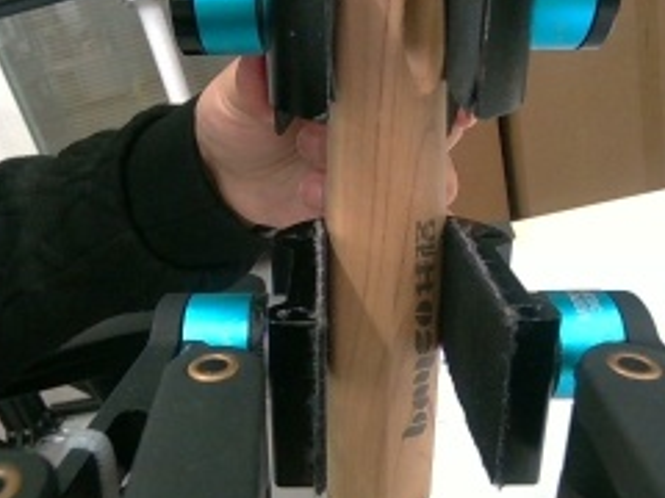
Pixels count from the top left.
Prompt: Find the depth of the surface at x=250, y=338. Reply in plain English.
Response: Along the camera's viewing axis, the surface at x=250, y=338 is 0.082 metres out.

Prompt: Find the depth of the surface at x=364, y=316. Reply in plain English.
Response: Along the camera's viewing axis, the surface at x=364, y=316 is 0.093 metres out.

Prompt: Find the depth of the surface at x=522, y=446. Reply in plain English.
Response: Along the camera's viewing axis, the surface at x=522, y=446 is 0.076 metres out.

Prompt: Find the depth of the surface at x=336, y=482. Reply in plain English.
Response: Along the camera's viewing axis, the surface at x=336, y=482 is 0.106 metres out.

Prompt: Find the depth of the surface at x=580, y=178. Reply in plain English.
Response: Along the camera's viewing axis, the surface at x=580, y=178 is 1.855 metres out.

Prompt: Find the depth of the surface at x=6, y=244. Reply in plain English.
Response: Along the camera's viewing axis, the surface at x=6, y=244 is 0.331 metres out.

